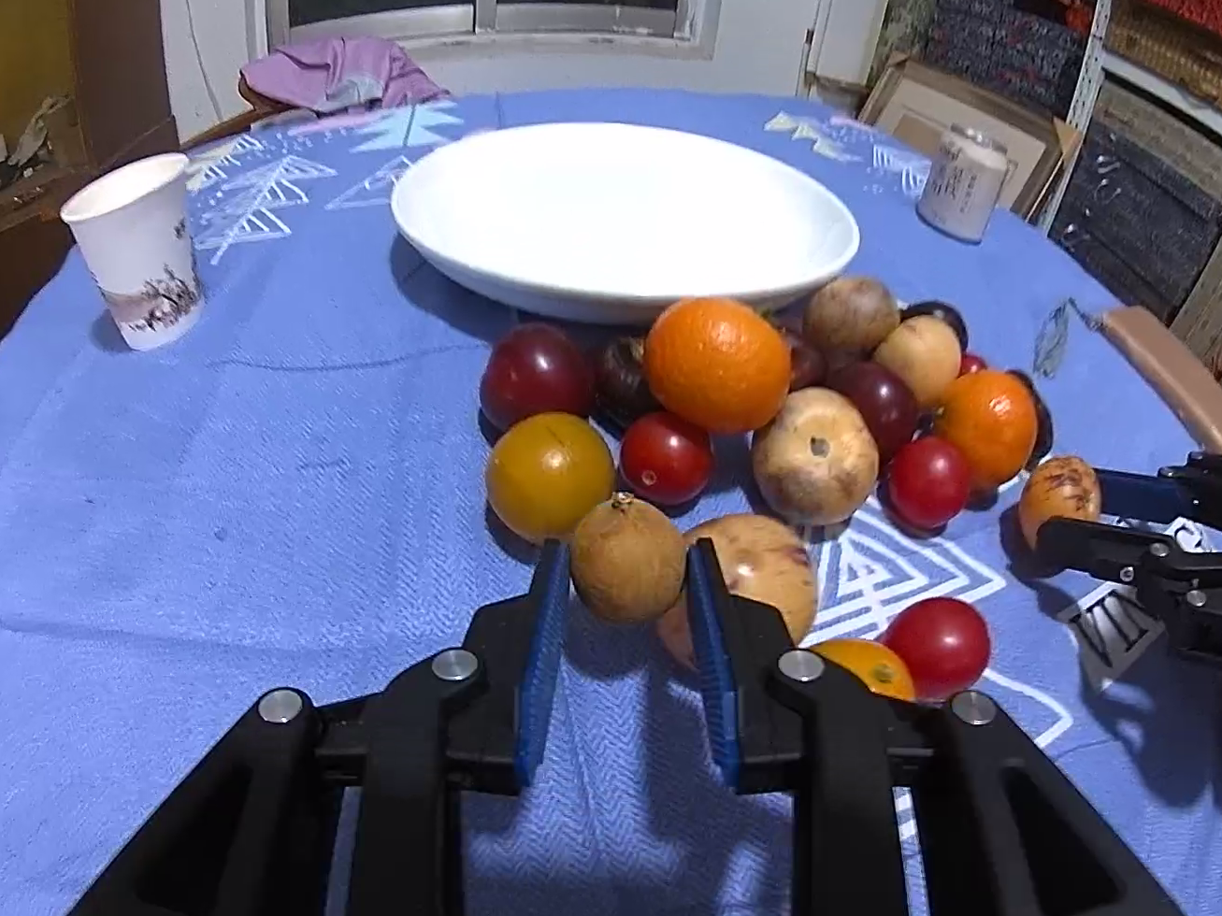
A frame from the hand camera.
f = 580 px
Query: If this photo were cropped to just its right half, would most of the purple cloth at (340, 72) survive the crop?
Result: No
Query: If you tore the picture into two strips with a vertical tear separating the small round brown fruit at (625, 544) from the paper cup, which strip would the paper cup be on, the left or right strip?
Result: Left
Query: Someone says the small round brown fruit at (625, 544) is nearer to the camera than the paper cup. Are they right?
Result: Yes
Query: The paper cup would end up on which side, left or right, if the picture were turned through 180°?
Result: Right
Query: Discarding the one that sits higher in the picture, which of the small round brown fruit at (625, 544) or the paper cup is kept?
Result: The small round brown fruit
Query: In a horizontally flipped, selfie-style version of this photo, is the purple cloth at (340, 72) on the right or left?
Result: Right
